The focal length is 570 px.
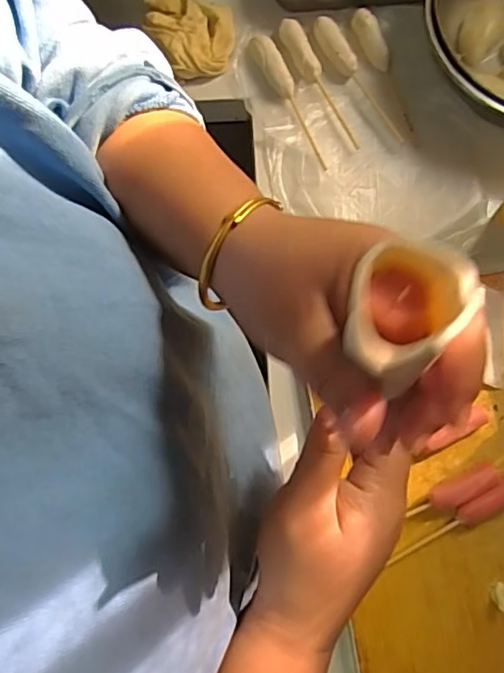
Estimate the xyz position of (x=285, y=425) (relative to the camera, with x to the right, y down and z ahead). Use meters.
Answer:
(0.023, 0.058, 0.392)

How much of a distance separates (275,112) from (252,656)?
546 mm

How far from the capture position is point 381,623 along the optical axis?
50.4 cm

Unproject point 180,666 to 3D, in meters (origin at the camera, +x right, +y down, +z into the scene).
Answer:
(-0.027, 0.123, 0.232)

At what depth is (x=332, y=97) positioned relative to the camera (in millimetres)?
650

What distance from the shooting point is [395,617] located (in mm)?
504

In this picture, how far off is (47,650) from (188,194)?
17.2 centimetres

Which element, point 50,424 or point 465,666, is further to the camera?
point 465,666

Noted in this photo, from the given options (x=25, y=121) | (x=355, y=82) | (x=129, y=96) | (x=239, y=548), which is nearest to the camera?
(x=25, y=121)

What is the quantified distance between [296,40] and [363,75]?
92 mm

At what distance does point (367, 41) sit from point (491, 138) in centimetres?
19.2

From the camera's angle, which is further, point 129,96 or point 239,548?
point 239,548

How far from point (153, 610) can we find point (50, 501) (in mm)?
57

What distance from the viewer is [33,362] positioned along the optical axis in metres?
0.202

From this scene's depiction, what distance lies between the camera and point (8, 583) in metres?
0.189

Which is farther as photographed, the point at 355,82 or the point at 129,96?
the point at 355,82

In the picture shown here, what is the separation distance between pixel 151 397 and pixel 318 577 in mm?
109

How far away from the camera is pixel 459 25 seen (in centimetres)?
65.8

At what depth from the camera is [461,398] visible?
179 millimetres

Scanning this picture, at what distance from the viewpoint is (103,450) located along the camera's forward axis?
9.07 inches

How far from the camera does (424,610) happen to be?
19.90 inches

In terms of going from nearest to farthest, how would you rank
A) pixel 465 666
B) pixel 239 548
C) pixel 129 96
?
pixel 129 96
pixel 239 548
pixel 465 666

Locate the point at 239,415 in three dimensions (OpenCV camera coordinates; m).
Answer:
(-0.007, 0.045, 0.349)
